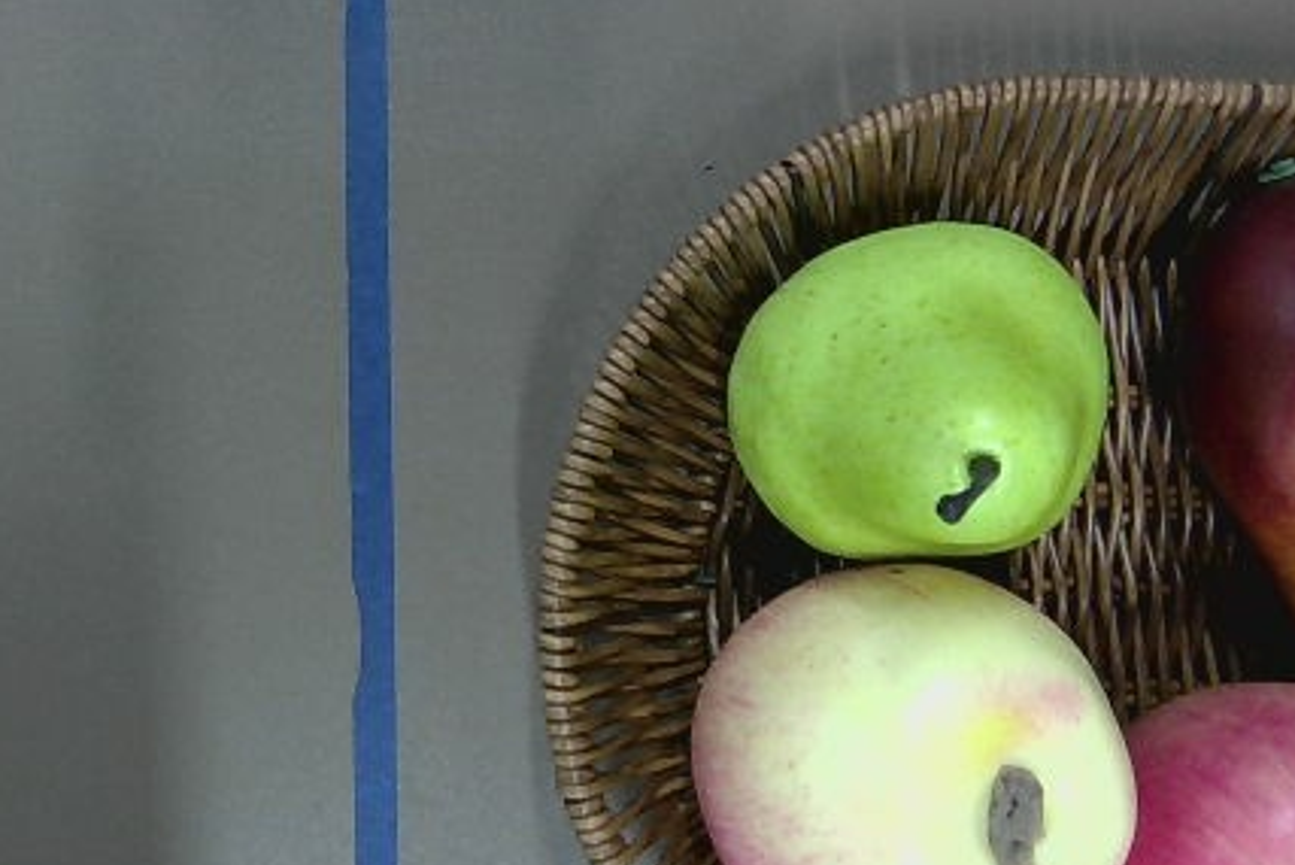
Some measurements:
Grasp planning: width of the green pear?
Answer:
7.4 cm
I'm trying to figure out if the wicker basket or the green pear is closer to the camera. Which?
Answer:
the green pear
